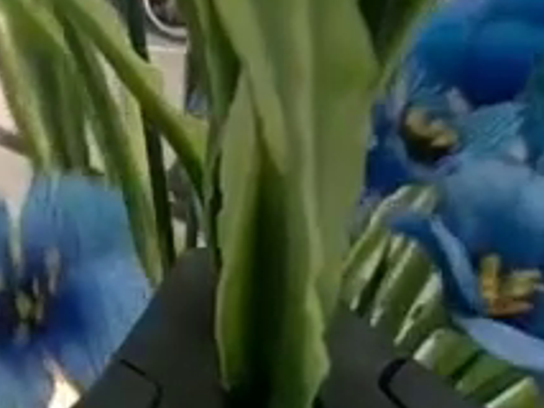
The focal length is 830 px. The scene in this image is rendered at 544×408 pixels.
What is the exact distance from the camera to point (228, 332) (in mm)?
79

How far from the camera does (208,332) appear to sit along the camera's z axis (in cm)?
8.0

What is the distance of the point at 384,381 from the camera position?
0.236 ft

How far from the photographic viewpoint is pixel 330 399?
0.233 ft
